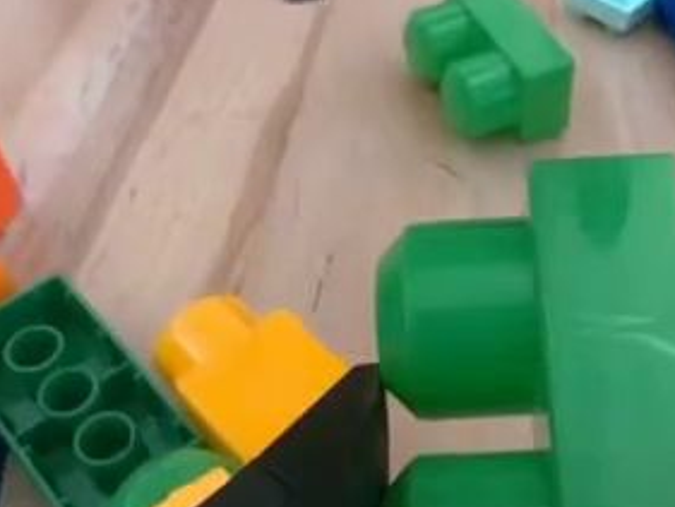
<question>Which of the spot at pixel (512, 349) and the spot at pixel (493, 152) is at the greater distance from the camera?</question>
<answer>the spot at pixel (493, 152)</answer>
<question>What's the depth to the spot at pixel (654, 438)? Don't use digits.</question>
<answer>eight centimetres</answer>
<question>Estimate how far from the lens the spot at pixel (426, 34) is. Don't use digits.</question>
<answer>twenty-seven centimetres</answer>
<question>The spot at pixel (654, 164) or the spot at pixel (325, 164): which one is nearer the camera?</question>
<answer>the spot at pixel (654, 164)</answer>
